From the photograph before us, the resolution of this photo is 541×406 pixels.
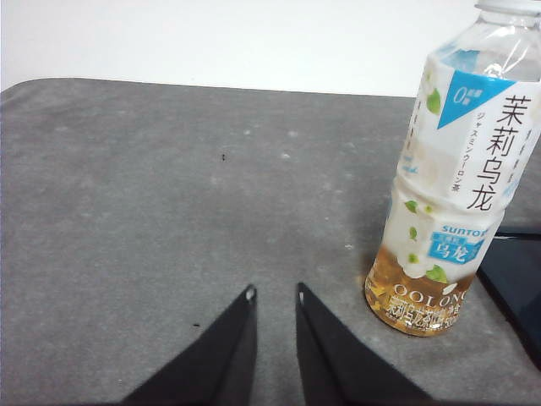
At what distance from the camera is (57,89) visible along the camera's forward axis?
638 millimetres

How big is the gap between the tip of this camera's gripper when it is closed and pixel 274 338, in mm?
142

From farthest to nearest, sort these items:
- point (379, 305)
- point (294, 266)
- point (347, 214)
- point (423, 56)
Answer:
point (423, 56) > point (347, 214) > point (294, 266) > point (379, 305)

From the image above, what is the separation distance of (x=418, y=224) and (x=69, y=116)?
51.4cm

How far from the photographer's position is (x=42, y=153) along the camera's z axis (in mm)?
446

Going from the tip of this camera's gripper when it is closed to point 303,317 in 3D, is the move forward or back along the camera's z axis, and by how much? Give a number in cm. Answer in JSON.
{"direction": "back", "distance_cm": 2.2}

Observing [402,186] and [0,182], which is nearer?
[402,186]

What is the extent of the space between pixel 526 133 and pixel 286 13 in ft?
1.831

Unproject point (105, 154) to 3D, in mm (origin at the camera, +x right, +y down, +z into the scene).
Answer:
(-203, -58, 456)

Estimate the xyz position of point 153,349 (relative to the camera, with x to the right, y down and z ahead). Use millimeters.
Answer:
(-76, 90, 238)

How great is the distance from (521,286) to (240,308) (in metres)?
0.287

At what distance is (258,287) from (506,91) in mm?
202

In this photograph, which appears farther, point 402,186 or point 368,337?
point 368,337

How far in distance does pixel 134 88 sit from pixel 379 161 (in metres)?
0.442

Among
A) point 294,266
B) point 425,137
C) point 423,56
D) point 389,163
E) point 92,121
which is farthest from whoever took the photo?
point 423,56

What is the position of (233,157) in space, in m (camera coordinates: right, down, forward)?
(-0.053, -0.056, 0.470)

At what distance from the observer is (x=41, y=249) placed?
0.308 meters

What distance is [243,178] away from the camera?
0.430 m

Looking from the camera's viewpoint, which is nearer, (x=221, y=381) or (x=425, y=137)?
(x=221, y=381)

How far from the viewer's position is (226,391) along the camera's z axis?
8.0 centimetres

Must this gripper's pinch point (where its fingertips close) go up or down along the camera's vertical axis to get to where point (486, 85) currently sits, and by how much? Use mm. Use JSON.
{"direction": "up", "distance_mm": 80}

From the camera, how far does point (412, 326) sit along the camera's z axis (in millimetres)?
254

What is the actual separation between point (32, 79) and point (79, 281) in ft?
1.829

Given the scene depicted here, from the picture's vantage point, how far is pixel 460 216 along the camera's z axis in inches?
8.11

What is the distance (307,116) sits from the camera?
2.008 ft

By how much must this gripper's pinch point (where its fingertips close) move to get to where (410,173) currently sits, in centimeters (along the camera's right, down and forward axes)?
(7.2, -4.6, 8.7)

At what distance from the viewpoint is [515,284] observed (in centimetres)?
30.5
